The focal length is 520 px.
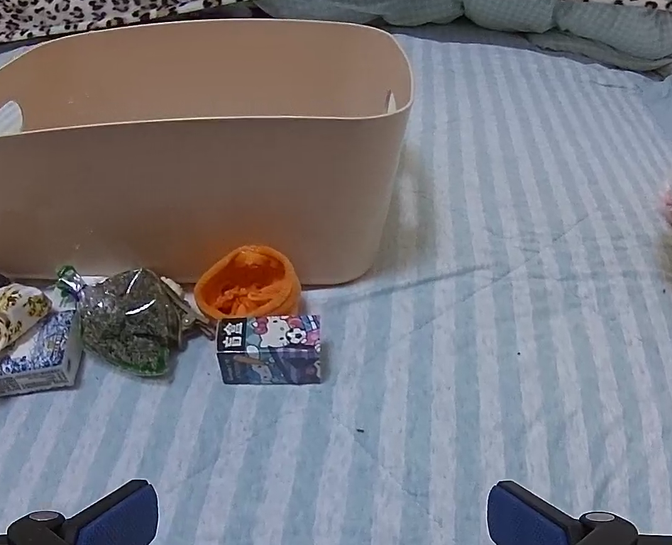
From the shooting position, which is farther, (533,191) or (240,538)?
(533,191)

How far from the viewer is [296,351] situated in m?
0.25

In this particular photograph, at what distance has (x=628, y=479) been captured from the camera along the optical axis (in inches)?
8.65

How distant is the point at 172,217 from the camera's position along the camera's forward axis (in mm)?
270

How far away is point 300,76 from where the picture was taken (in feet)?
1.34

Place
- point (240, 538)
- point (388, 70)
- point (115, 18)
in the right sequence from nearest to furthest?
point (240, 538), point (388, 70), point (115, 18)

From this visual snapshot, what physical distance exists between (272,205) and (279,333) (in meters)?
0.07

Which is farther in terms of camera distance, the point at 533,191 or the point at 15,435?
the point at 533,191

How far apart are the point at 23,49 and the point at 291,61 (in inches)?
24.56

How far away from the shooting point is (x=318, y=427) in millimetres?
241

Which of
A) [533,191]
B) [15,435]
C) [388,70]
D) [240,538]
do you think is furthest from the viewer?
[533,191]

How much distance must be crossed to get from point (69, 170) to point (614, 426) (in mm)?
311

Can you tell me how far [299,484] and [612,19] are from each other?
2.492ft

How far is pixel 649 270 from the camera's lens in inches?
13.17

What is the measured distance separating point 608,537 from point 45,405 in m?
0.26

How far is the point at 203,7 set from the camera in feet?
2.27

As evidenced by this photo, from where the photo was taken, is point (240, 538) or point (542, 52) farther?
point (542, 52)

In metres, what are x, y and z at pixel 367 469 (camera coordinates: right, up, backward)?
(0.014, -0.087, -0.225)

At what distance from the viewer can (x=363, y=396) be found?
0.25 m

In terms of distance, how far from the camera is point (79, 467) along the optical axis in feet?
0.72

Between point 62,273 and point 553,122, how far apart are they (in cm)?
47.4

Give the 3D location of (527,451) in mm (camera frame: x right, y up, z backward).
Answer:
(92, -83, -232)

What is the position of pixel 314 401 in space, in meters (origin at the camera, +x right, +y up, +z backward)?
(-0.010, -0.062, -0.252)
